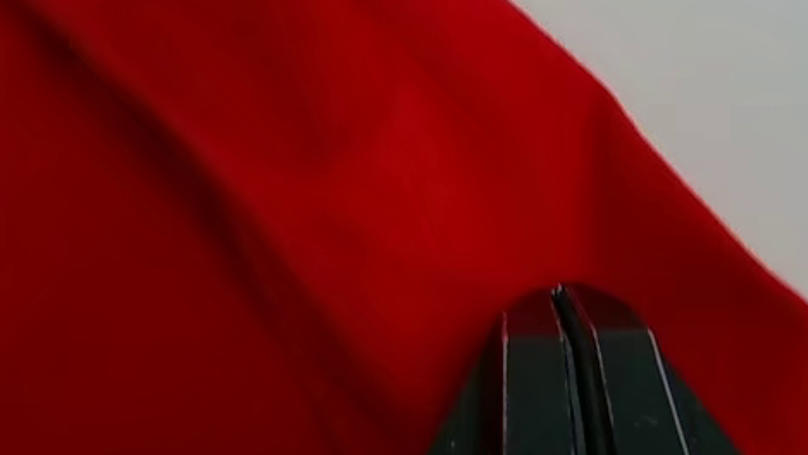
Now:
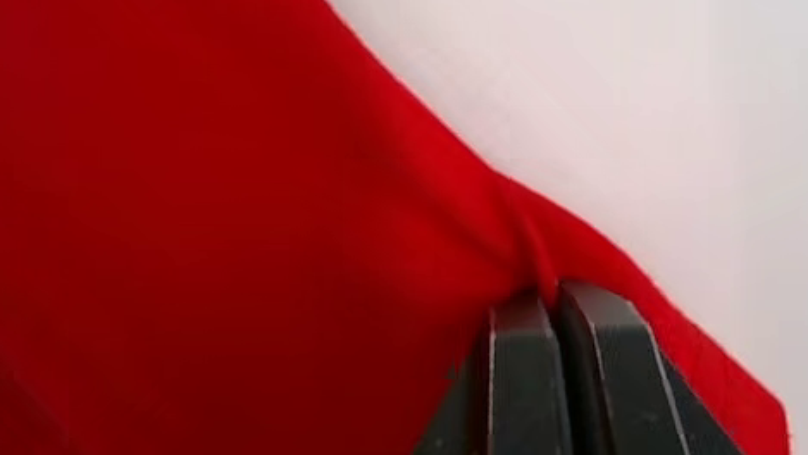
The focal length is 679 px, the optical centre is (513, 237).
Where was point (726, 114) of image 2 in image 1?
out of view
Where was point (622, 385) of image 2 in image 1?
on the gripper
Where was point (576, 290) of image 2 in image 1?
on the gripper
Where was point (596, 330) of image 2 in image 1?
on the gripper
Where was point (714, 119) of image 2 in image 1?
out of view
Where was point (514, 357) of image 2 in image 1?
on the gripper
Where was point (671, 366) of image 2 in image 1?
on the gripper
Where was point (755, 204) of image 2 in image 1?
out of view
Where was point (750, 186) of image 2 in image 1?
out of view
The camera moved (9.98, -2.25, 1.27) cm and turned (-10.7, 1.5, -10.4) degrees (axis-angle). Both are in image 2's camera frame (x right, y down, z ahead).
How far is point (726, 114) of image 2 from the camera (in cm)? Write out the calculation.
In image 1: out of view, so can't triangulate
Estimated depth ≈ 12.8 cm
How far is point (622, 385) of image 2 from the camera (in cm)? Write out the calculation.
In image 1: it moves with the camera, so can't triangulate
Estimated depth ≈ 6.6 cm
